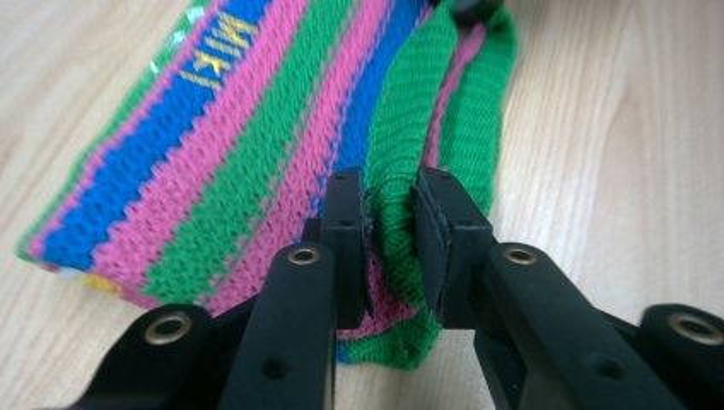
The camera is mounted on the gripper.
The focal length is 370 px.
Operator: I'd like the distance from the camera to the point at column 130, row 21. Tell me briefly.
Robot: The depth is 18.6 centimeters.
Operator: Compute the depth of the point at column 21, row 320 in camera coordinates. Tell me briefly.
Robot: 12.1 centimeters or so.
Operator: Compare the depth of the point at column 183, row 286 and the point at column 519, row 93. Which is farther? Tell me briefly.
Robot: I think the point at column 519, row 93.
Operator: What's the camera depth reading for the point at column 338, row 41? Tell me briefly.
Robot: Roughly 13.7 centimeters.
Operator: Find the real distance, not the image one, between the point at column 309, row 28 and the point at column 130, row 21. Tell me briefly.
Robot: Estimated: 11.5 centimeters.
Operator: Along the viewing direction, how far away is the point at column 309, row 28? Tell me briefly.
Robot: 13.4 centimeters.
Operator: Could you work out the distance between the point at column 21, row 320 and the point at column 519, row 93? Tell me briefly.
Robot: Straight line: 19.2 centimeters.
Operator: Can you estimate how far the point at column 338, row 41 is from the point at column 183, row 286? Tell me briefly.
Robot: Roughly 9.9 centimeters.
